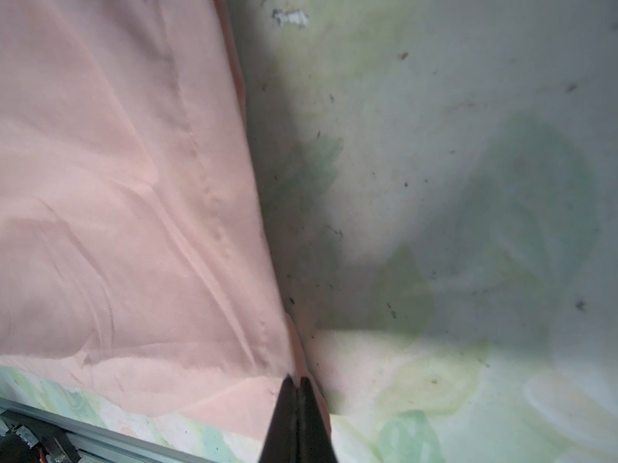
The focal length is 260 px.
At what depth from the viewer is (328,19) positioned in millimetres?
79

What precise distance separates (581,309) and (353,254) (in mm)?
68

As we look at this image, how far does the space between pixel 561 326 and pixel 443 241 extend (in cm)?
4.2

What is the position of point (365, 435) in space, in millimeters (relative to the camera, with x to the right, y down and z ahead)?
(28, 94, 128)

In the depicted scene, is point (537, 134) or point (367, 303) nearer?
point (537, 134)

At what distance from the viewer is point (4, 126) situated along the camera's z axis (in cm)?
11.0

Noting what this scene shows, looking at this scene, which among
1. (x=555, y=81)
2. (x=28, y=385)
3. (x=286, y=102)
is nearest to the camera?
(x=555, y=81)

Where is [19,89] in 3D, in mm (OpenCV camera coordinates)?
(-114, -53, 98)

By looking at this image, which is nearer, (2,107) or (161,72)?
(161,72)

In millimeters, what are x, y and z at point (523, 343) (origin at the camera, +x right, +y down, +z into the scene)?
(71, 35, 90)

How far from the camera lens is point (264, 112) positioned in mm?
93

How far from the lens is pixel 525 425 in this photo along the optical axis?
99mm

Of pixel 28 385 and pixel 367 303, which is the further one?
pixel 28 385

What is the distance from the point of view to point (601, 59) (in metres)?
0.07

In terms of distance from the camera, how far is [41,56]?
0.09 meters

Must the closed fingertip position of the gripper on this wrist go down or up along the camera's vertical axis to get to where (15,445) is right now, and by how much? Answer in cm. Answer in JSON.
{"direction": "down", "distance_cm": 20.9}

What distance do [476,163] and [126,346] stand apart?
17.9 cm

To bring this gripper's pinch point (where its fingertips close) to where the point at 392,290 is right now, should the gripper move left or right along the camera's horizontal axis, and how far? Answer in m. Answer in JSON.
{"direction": "right", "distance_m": 0.038}

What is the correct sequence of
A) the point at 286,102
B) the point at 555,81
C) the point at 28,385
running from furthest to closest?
1. the point at 28,385
2. the point at 286,102
3. the point at 555,81

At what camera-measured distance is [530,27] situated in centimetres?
6.7

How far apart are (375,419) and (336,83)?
0.13 metres

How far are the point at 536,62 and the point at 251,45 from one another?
0.257ft

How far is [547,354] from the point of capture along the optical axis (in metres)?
0.09

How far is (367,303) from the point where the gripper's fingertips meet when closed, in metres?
0.04

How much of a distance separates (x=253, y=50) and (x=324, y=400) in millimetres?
144

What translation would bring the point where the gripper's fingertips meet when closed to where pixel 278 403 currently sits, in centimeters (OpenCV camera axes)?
(-0.3, -0.2, -1.1)

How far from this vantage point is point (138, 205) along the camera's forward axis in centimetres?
10.3
